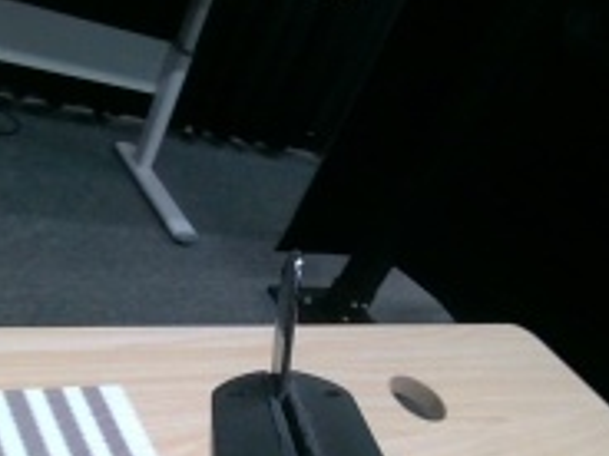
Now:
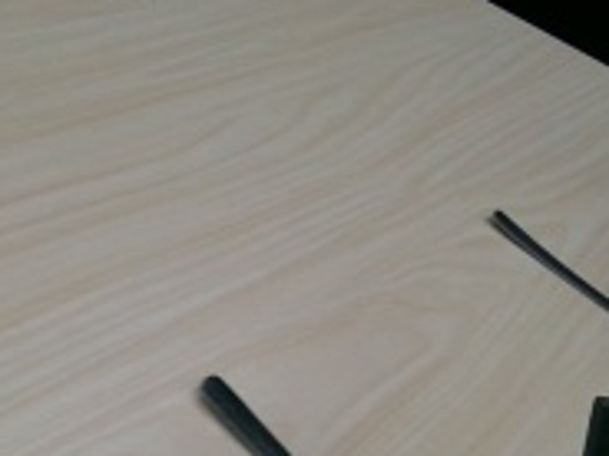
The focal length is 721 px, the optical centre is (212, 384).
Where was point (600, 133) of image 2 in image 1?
out of view
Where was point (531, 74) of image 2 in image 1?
out of view
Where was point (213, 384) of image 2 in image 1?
out of view
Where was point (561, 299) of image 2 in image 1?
out of view
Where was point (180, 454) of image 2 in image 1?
out of view
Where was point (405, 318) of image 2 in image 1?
out of view
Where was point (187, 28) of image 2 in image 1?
out of view
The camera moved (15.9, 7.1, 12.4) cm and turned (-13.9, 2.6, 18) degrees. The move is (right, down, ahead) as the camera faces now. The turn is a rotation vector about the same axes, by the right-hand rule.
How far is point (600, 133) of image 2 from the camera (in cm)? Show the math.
Same point in image 1: out of view, so can't triangulate
Depth by eye ≈ 40.9 cm
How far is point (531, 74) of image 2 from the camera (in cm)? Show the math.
Same point in image 1: out of view, so can't triangulate
Depth by eye ≈ 44.5 cm
